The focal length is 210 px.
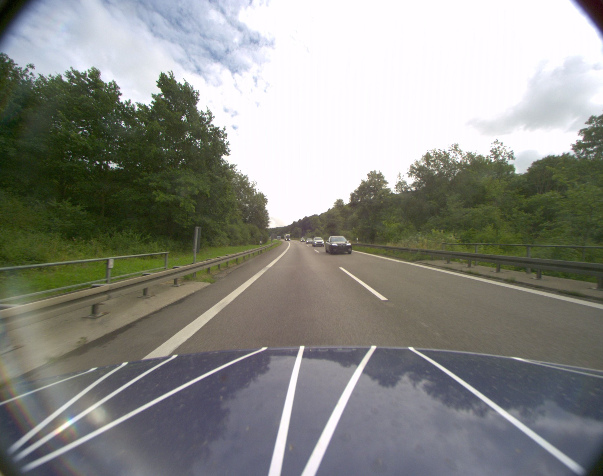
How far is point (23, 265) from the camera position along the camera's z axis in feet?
25.4

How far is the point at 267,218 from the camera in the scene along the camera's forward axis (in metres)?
68.7

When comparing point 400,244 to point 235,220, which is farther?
point 235,220

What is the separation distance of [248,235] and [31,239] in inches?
1214

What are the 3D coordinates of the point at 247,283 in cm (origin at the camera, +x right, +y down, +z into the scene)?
(-214, 168, 823)

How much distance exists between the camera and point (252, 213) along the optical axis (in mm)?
62344

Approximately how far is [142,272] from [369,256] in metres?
15.2

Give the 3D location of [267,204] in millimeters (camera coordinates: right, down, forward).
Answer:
(-12732, -13132, 77313)

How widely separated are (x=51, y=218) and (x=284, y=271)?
50.0 ft

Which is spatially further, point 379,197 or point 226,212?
point 379,197

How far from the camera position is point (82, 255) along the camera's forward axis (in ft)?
36.2

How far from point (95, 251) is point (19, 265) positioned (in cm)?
369

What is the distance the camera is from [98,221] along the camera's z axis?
1692cm

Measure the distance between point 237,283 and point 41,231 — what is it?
13073 mm

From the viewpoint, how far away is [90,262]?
10750 mm

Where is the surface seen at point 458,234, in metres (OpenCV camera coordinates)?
(15.21, -0.54, 20.70)

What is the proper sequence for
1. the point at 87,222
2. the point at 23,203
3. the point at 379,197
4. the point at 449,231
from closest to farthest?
the point at 23,203 → the point at 87,222 → the point at 449,231 → the point at 379,197

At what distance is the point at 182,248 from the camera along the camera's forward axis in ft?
64.4

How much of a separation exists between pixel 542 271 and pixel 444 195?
27.0m

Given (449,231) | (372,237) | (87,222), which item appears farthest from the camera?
(372,237)

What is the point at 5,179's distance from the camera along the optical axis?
13.8 m

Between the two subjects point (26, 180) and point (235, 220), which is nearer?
point (26, 180)

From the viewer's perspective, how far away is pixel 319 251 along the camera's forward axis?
1027 inches
